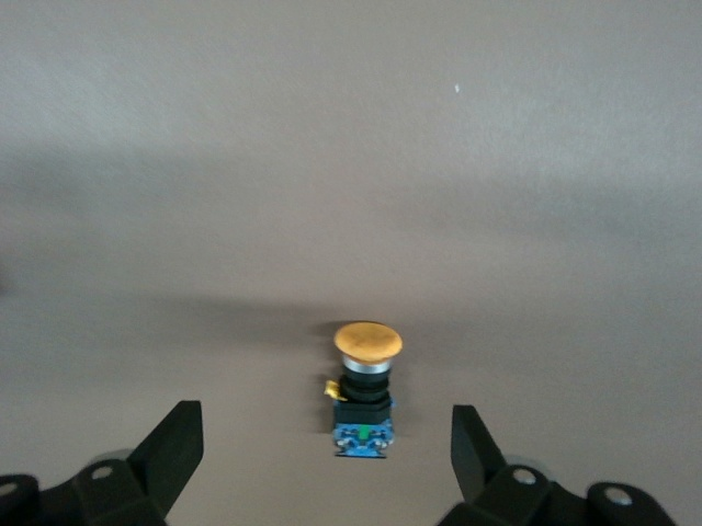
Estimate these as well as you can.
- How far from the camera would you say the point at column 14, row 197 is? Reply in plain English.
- Looks like 9.5 in.
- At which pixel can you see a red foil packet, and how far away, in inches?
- I can't answer that: there isn't a red foil packet in the photo.
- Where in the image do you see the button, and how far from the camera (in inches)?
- column 365, row 388, 9.8 in
